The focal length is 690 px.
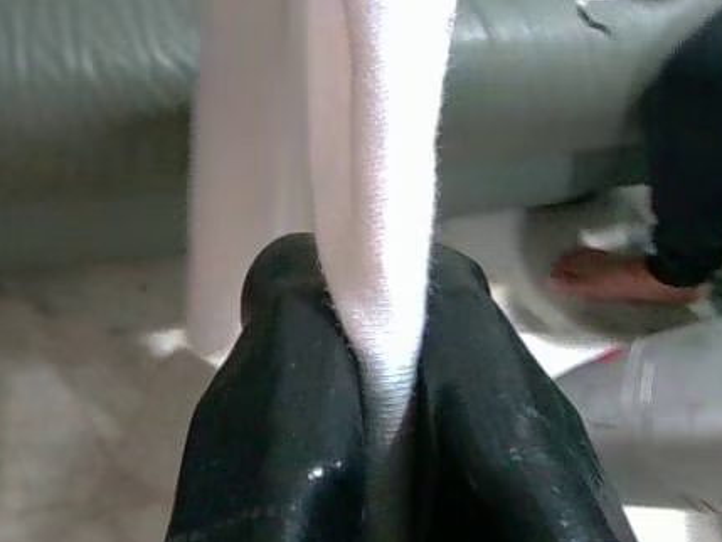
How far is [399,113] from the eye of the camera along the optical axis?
63mm

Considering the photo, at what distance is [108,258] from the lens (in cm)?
88.1

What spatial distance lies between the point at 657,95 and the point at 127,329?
756mm

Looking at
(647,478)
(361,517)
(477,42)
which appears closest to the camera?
(361,517)

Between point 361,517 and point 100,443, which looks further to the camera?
point 100,443

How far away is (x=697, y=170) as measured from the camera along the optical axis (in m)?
0.90

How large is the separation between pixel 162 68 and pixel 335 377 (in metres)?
0.65

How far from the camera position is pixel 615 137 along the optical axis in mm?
945

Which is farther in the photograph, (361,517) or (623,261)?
(623,261)

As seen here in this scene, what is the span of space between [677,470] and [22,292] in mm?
825

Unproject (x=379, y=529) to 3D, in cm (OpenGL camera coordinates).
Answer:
(0.2, -2.4, -6.6)

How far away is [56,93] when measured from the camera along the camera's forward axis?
0.62 metres

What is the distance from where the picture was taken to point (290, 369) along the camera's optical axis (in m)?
0.06

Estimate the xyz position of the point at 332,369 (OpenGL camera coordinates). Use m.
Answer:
(-0.003, -0.009, -0.062)

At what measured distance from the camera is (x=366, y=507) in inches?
2.52

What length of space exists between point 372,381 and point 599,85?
88.1cm

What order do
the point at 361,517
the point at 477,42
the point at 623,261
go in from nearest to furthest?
the point at 361,517 → the point at 477,42 → the point at 623,261

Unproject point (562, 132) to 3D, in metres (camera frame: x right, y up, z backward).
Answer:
(0.263, 0.182, -0.900)

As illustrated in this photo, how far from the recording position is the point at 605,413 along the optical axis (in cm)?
40.3

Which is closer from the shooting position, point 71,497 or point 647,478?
point 647,478

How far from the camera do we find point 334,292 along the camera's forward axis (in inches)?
2.62

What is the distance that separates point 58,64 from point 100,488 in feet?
1.64

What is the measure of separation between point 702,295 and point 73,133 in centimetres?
91.8
